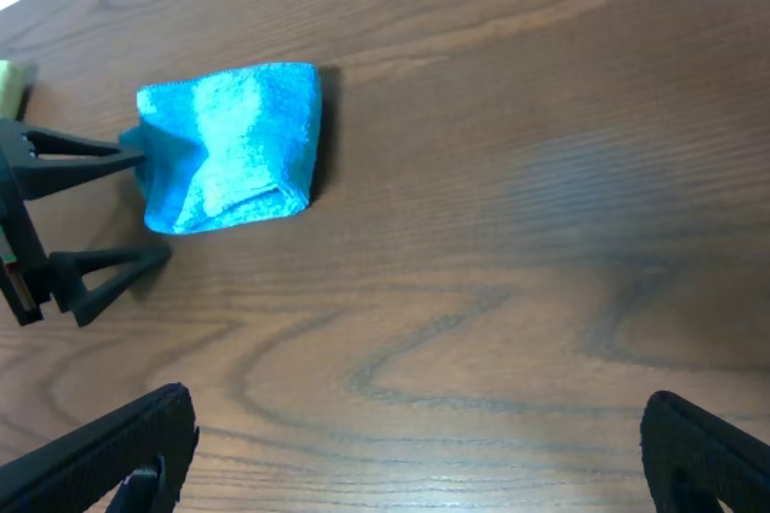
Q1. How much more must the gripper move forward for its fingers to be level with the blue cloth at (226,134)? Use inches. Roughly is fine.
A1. Roughly 11in ahead of the tips.

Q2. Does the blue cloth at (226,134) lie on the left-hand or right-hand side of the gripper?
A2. Easy: left.

